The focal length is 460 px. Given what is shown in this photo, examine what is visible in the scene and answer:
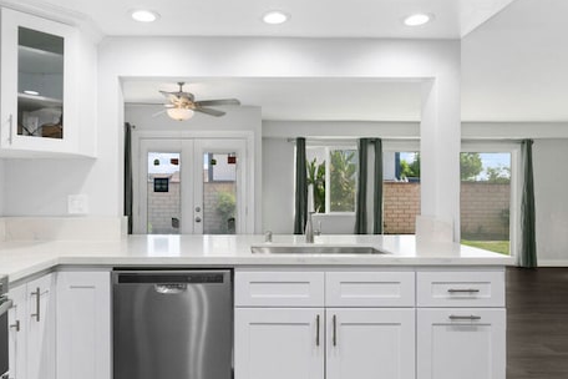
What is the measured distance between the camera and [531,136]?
8118 millimetres

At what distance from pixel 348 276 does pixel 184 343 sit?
886mm

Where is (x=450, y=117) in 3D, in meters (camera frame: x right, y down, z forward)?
(1.06, -0.46, 3.05)

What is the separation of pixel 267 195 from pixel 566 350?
4884mm

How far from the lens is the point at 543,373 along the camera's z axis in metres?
3.28

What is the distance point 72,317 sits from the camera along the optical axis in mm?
2237

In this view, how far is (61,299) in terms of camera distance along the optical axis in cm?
223

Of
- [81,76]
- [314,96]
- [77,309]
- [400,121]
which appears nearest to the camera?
[77,309]

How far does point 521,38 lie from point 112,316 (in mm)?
3495

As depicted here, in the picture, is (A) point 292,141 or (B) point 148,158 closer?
(B) point 148,158

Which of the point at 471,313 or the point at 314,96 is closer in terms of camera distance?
the point at 471,313

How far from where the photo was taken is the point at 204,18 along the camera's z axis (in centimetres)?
266

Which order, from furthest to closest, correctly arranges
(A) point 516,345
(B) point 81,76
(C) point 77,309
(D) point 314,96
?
1. (D) point 314,96
2. (A) point 516,345
3. (B) point 81,76
4. (C) point 77,309

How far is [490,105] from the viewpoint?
645 centimetres

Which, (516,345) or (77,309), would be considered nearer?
(77,309)

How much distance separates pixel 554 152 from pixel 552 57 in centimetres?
478

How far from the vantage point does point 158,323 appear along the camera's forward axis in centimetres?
228

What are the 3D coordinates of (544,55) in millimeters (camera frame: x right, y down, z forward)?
(2221, -1142, 4157)

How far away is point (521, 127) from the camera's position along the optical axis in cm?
809

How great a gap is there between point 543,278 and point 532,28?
16.2 feet

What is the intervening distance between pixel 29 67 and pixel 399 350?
7.95 feet

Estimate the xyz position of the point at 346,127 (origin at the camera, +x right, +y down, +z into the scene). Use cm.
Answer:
(103, -101, 776)

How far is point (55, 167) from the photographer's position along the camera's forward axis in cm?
286
